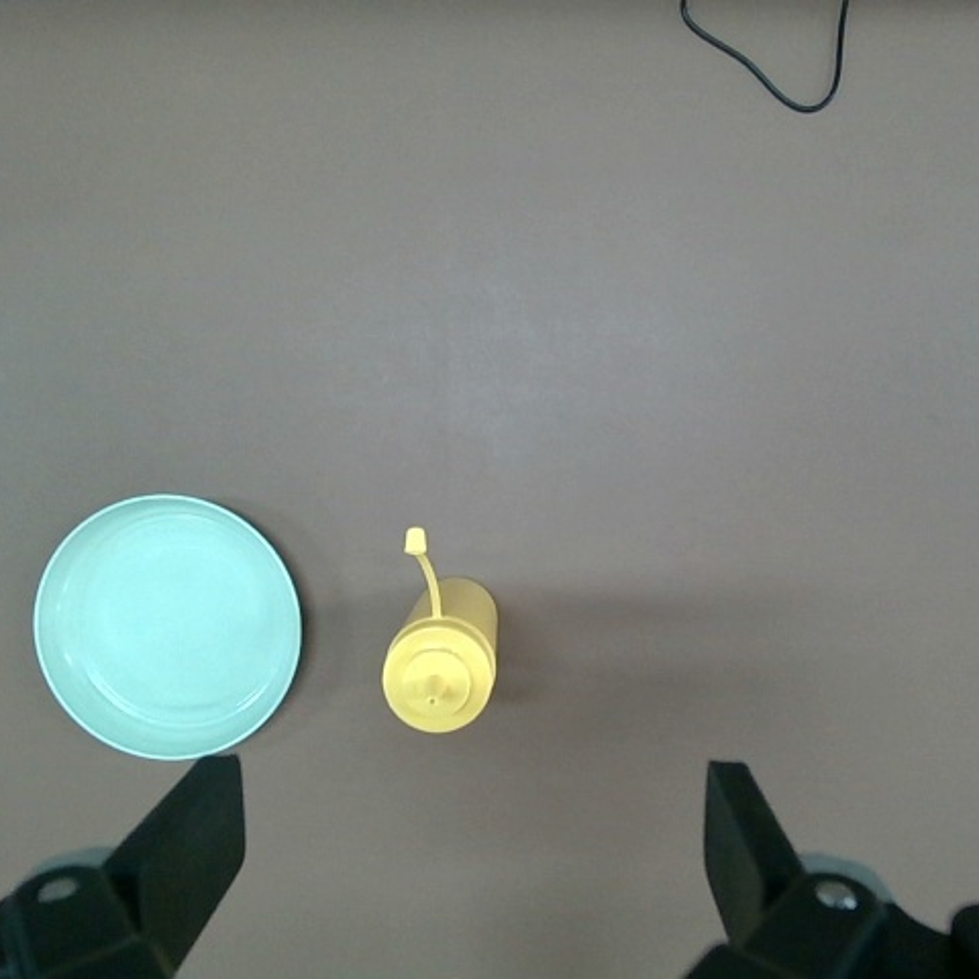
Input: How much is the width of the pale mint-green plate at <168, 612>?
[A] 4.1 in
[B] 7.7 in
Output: B
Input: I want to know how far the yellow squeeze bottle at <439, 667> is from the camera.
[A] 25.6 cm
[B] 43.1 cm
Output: B
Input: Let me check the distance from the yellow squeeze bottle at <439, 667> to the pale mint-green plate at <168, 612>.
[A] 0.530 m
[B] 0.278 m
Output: B
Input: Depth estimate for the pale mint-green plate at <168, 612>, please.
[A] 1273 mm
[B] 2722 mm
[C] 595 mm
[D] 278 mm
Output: C
